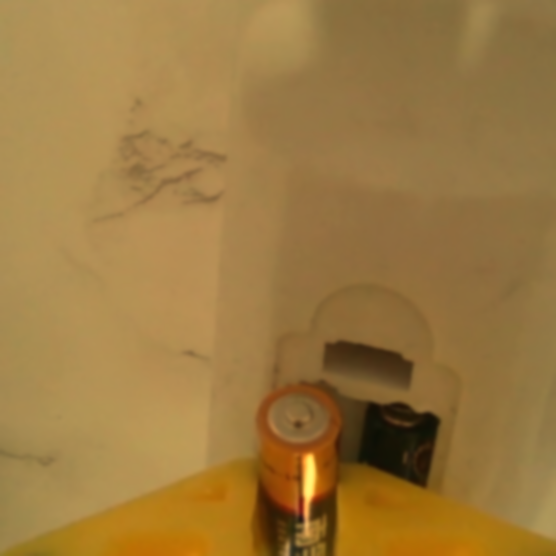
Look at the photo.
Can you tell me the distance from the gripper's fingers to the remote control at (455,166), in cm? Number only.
5.3
